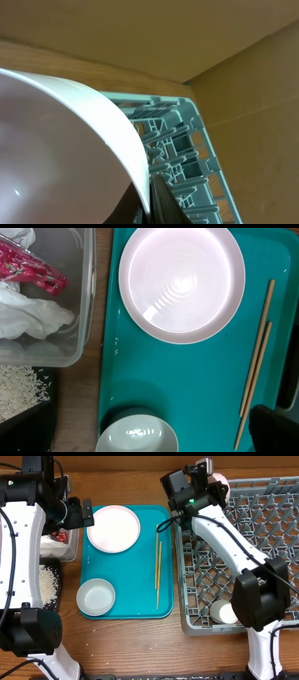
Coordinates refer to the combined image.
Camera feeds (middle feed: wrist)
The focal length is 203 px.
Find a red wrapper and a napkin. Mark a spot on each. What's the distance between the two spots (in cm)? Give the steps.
Red wrapper: at (11, 261), depth ~ 21.5 cm
Napkin: at (11, 312), depth ~ 24.2 cm
Gap in the image plane ~ 5.4 cm
Depth gap = 24.2 - 21.5 = 2.7 cm
Straight-line distance = sqrt(gap in the image plane**2 + depth gap**2) = sqrt(5.4**2 + 2.7**2) = 6.0 cm
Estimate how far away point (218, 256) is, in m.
0.30
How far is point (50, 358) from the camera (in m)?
0.21
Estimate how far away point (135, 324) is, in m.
0.31
